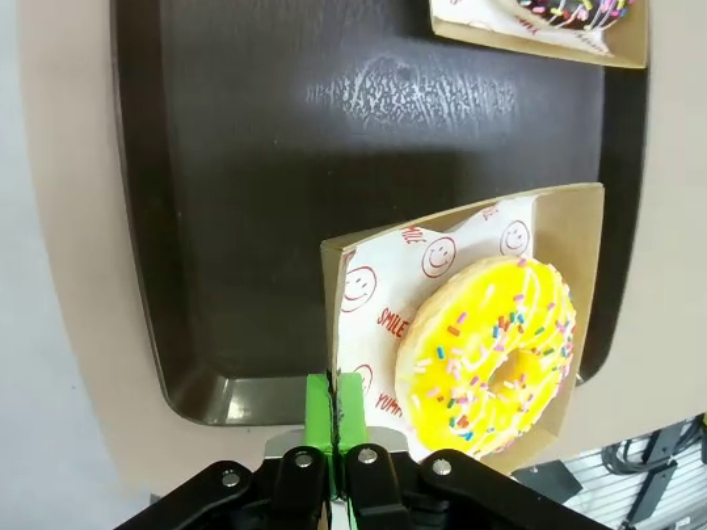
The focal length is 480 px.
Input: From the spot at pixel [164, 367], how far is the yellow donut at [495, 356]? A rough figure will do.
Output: 18 cm
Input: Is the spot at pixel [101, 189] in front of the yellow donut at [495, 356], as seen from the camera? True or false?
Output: false
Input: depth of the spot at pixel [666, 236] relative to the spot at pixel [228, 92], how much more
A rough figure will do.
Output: 7 cm
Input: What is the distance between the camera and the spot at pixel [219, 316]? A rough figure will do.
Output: 27 cm
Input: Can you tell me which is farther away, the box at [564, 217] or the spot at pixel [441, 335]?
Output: the box at [564, 217]
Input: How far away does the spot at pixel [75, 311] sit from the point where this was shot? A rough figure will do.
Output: 26 cm
